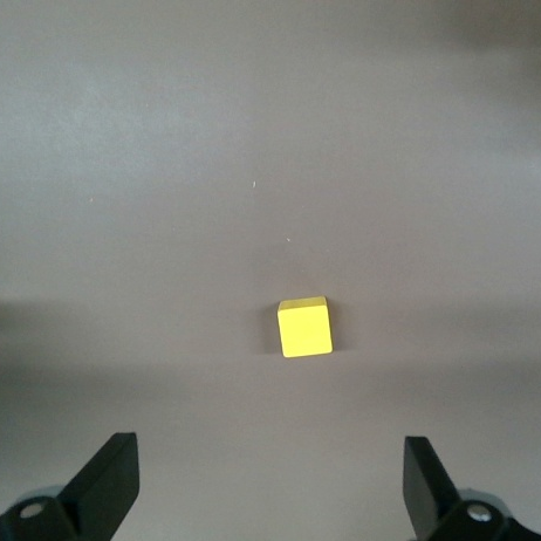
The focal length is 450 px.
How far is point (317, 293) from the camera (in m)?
0.49
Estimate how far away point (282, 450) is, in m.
0.52
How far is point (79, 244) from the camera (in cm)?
48.2
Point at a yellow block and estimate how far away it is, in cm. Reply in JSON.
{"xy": [303, 316], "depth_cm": 44.0}
